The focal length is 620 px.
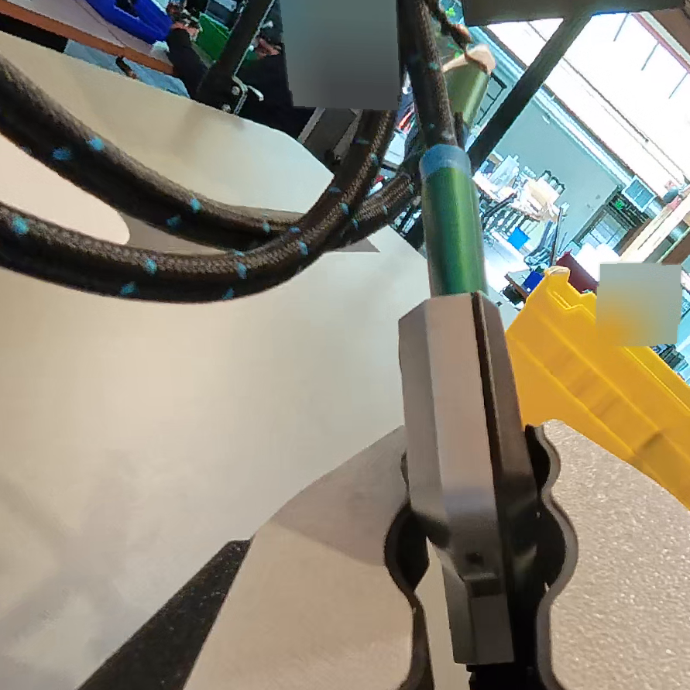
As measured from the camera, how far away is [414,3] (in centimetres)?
12.9

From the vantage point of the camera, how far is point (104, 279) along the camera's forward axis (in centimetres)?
8.4

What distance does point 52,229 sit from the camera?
0.08 meters

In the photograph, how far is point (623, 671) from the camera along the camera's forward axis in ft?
0.20

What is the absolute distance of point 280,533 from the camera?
3.75 inches

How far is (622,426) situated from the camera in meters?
0.43

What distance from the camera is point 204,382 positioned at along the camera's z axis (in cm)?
28.2

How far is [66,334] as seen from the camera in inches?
10.18

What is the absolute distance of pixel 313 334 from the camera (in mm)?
393
